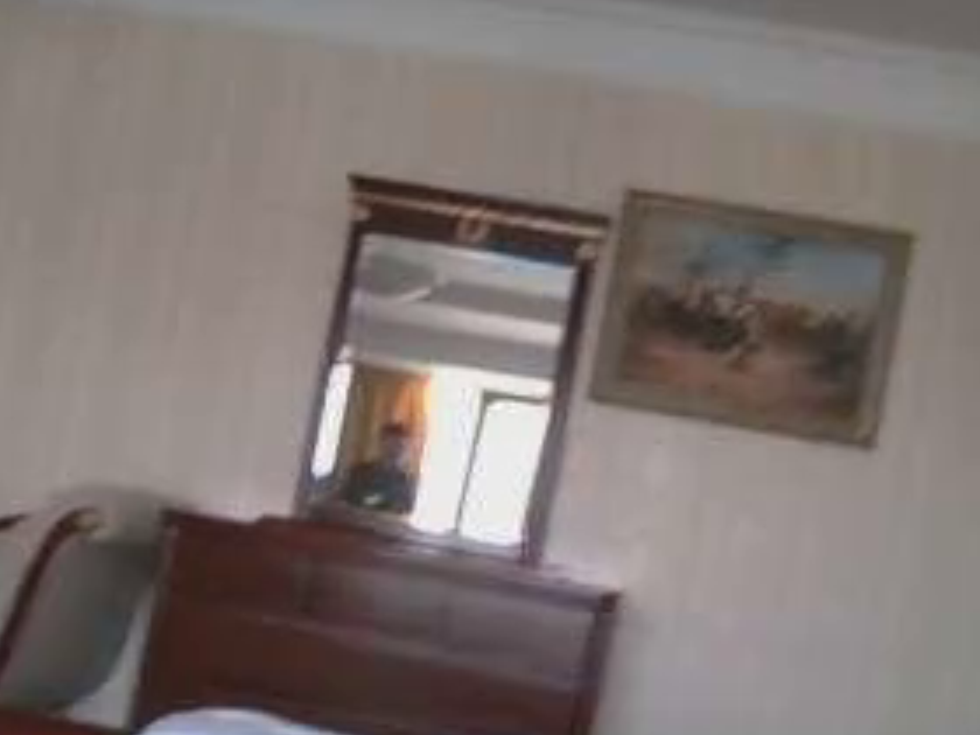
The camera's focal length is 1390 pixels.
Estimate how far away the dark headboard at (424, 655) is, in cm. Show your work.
Real span: about 106.8 cm
Edge pixels: (158, 611), (597, 684)
Span in pixels = sqrt((597 - 158)^2 + (684 - 611)^2) = 445 px
Distance from the camera = focal length * real span / span in pixels = 1390 * 106.8 / 445 = 333.6 cm
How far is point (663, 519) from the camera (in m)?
3.66
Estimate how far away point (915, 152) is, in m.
3.62
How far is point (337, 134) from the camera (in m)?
3.77
